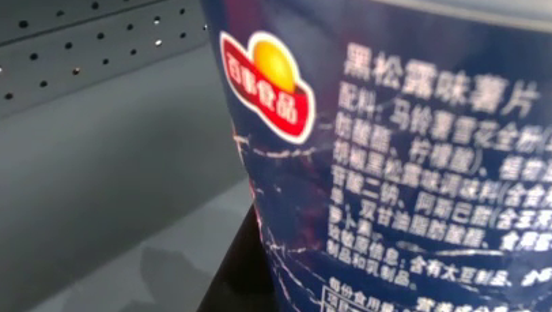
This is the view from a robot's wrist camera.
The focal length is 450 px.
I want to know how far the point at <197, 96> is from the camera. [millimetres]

about 387 mm

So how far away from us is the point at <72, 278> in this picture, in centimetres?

about 27.3 cm

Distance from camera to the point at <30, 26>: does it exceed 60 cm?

no

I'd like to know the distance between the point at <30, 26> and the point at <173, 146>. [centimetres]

about 11.8 cm

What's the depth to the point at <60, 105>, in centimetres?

about 35.8 cm

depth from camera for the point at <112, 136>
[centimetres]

about 34.6 cm

